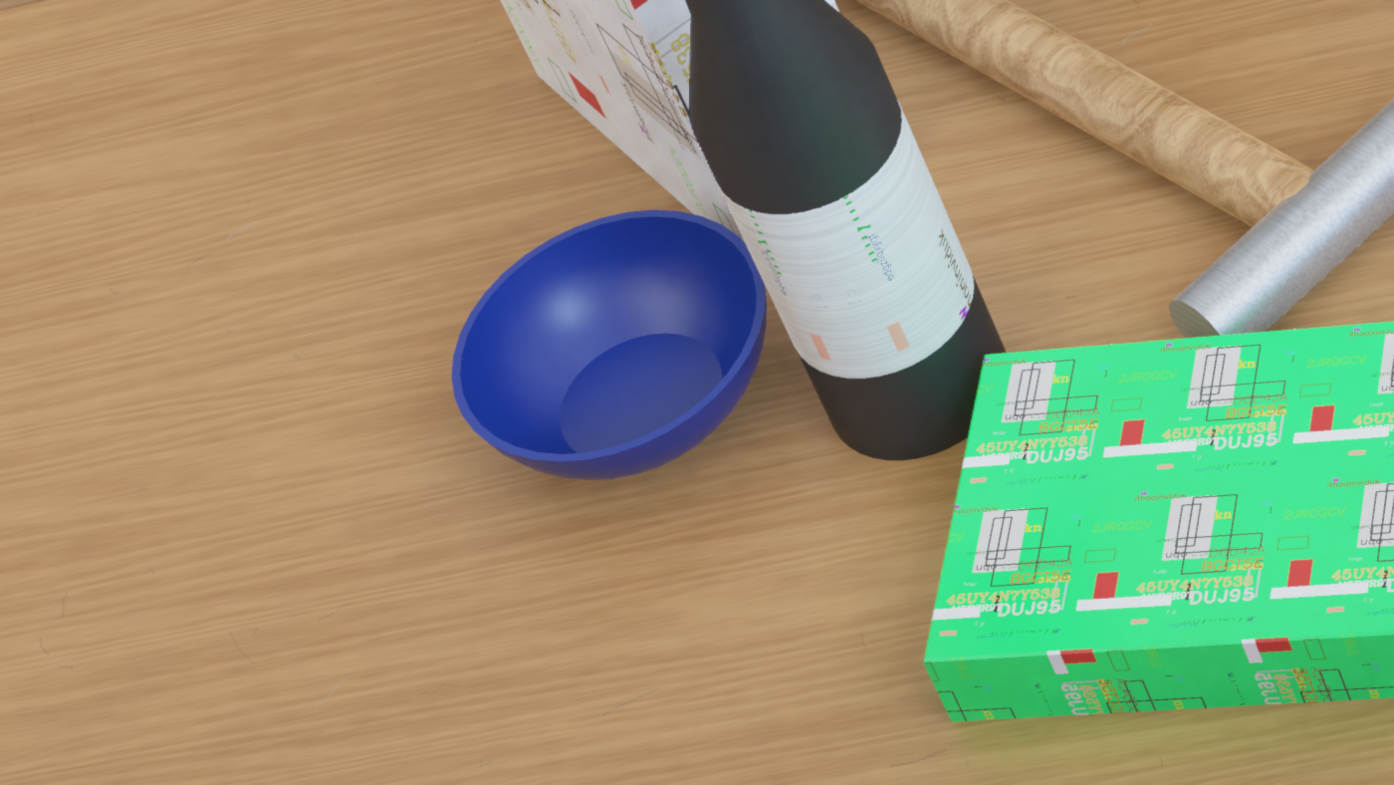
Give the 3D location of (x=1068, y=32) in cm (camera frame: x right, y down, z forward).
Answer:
(12.4, -12.0, 172.2)

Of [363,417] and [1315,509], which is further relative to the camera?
[363,417]

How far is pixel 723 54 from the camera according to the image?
59.38 inches

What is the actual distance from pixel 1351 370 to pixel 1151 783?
14.1 cm

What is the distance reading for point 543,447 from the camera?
1.659m

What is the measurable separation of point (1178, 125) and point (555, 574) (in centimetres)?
24.4

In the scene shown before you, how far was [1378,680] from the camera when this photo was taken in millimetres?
1484

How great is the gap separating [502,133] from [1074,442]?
31.0 centimetres

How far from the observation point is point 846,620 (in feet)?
5.185

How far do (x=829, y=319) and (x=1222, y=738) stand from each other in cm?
18.1

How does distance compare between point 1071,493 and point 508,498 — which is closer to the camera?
point 1071,493

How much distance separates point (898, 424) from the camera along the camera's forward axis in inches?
63.16

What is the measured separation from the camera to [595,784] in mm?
1570

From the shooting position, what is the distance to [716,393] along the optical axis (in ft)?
5.289

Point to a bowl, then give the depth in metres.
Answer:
[612, 345], 1.689 metres

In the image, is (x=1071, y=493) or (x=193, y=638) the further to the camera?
(x=193, y=638)

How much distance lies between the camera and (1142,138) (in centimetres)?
164.7

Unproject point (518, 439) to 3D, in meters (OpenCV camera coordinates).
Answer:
(-0.057, 0.015, 1.656)
